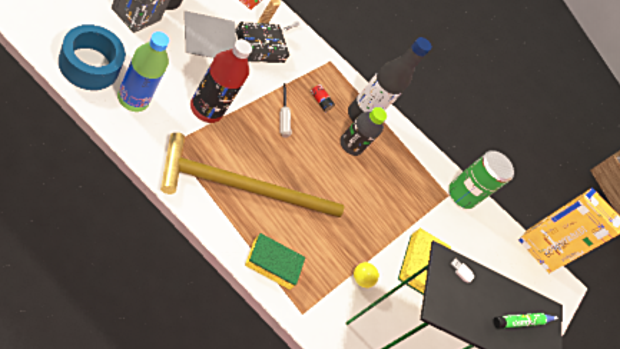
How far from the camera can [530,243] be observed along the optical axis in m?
1.52

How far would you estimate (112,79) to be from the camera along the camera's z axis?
4.145 ft

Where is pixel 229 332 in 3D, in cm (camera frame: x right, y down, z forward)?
(-22.8, 44.2, 211.7)

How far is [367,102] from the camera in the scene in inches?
57.14

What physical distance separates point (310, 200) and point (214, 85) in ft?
0.87

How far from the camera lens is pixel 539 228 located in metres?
1.49

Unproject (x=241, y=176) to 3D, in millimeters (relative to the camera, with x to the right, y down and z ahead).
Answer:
(-119, 3, 1278)

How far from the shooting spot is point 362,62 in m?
2.94

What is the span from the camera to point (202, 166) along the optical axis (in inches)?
49.31

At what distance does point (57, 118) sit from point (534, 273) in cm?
142.8

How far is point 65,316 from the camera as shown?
192.4 centimetres

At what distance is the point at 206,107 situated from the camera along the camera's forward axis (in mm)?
1302

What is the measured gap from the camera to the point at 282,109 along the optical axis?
1.41m

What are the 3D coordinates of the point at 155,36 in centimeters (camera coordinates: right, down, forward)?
(-24.7, -22.1, 116.1)
